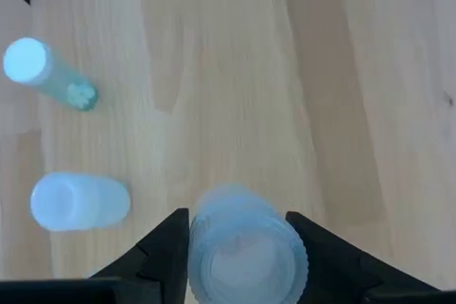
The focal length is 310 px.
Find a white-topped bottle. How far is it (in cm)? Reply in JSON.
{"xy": [36, 67], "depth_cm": 16.8}
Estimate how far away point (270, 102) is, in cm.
21.2
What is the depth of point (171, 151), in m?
0.22
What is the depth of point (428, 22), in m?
0.25
